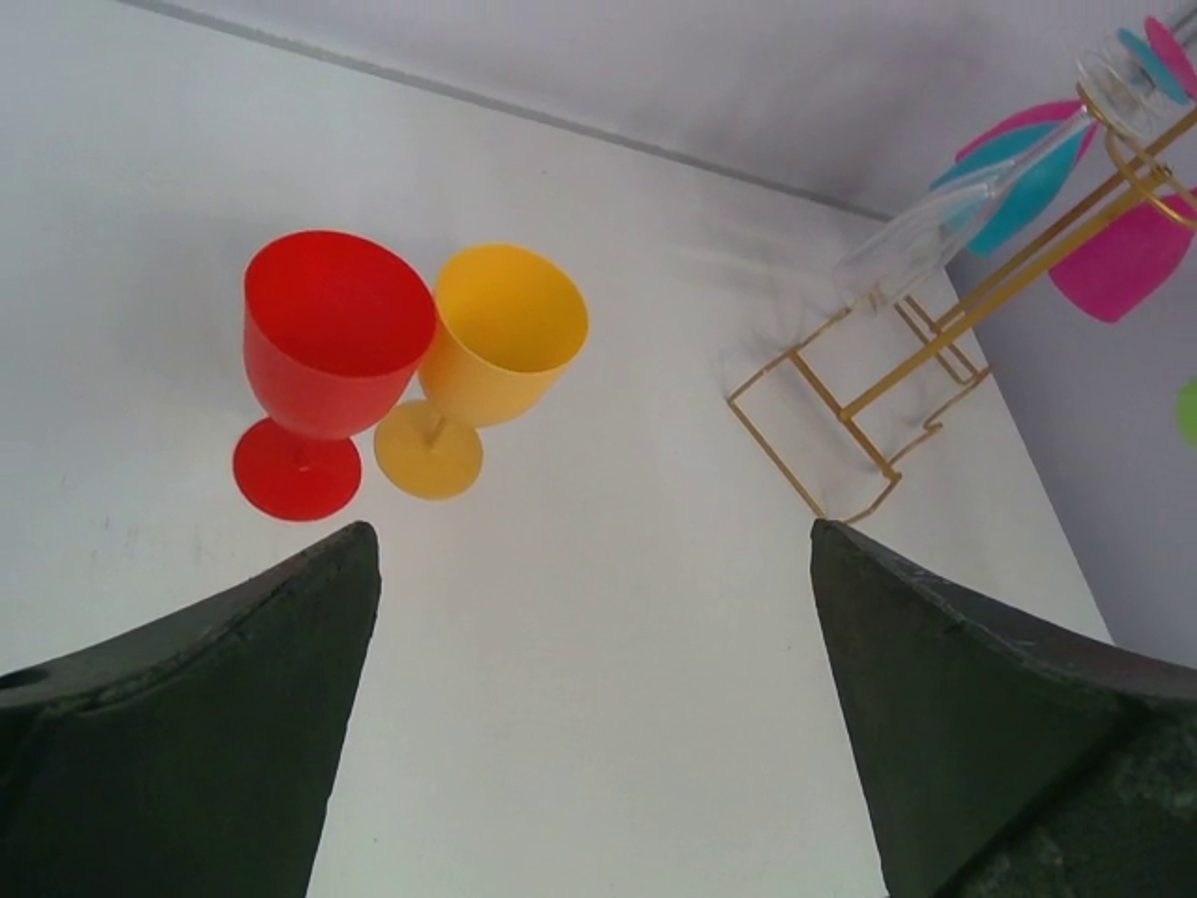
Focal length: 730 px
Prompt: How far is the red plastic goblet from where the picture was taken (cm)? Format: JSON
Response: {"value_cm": 36.9}

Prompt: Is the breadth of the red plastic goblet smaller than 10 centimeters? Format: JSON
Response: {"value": true}

